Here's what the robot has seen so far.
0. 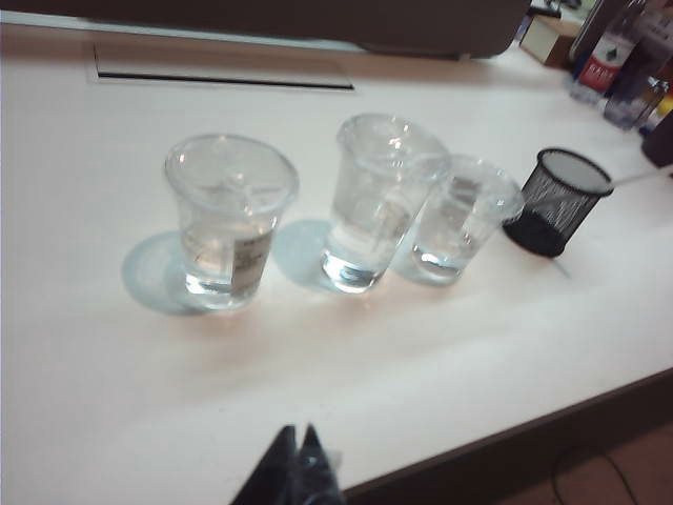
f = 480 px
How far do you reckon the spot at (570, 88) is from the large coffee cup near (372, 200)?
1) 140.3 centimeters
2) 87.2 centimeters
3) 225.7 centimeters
2)
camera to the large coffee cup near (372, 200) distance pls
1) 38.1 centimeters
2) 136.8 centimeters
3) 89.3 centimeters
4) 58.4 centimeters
1)
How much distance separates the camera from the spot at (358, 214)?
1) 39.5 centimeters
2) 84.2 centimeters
1)
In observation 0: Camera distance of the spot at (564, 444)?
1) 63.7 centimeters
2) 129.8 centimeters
2)
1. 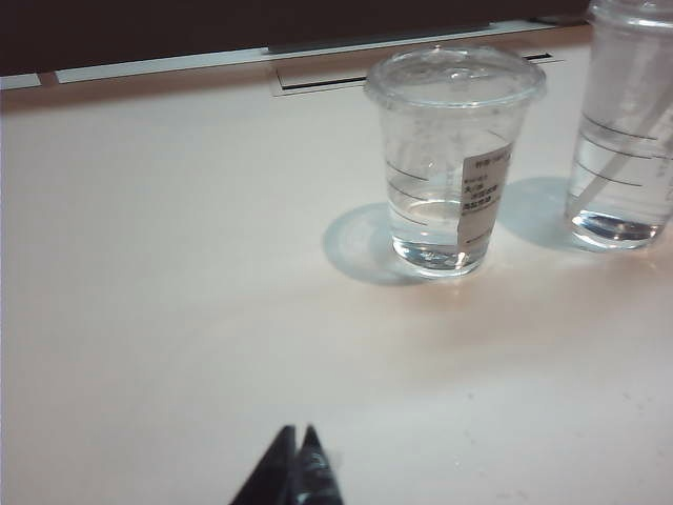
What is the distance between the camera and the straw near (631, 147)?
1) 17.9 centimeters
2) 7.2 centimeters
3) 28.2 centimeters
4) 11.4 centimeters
3)
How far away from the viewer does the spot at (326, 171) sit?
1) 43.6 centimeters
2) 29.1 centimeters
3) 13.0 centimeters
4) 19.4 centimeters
1)
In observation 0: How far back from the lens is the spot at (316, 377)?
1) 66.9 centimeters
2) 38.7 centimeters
2)
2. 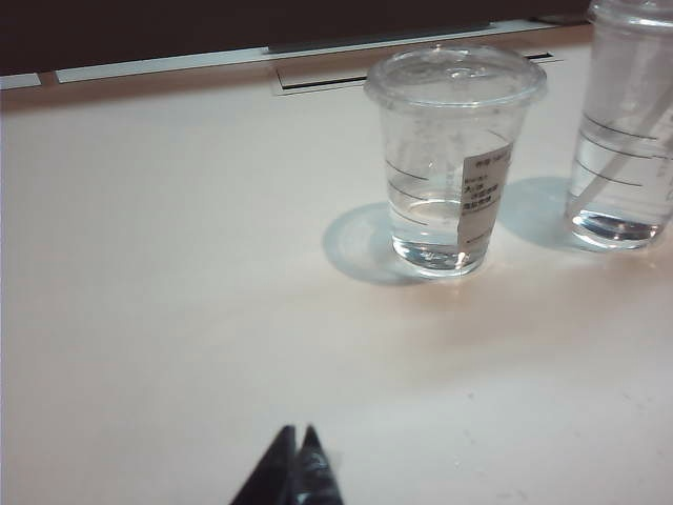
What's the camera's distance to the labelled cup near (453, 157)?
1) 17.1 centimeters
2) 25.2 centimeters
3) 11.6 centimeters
2)
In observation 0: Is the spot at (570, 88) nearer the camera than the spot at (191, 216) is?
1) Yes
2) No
2)
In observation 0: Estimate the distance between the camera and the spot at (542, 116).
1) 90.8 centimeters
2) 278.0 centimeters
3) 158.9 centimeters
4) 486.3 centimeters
1)
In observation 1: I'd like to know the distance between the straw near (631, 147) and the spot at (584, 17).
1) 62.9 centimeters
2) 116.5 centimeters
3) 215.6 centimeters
1)
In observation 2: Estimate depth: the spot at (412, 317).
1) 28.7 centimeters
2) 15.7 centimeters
1)
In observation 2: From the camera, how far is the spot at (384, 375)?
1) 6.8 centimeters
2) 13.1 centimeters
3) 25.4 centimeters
3)
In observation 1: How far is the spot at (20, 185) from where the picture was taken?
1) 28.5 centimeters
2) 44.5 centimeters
2)
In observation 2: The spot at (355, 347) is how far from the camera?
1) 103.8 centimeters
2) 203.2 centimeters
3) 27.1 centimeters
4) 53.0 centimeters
3)
